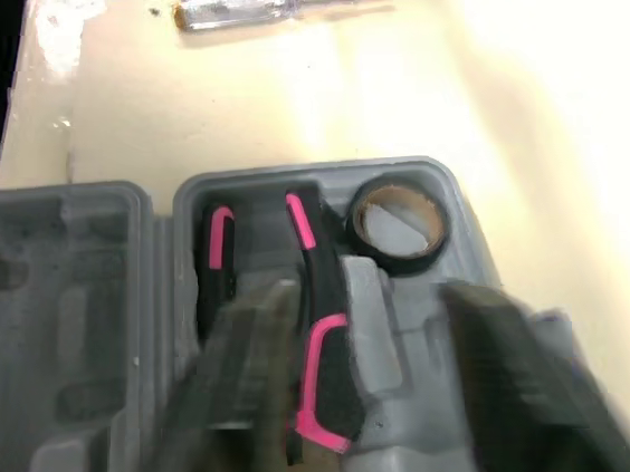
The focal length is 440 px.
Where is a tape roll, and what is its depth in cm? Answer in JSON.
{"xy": [400, 192], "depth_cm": 18.9}
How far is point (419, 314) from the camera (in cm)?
17.2
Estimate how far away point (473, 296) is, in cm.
7.8
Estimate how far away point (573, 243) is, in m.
0.201
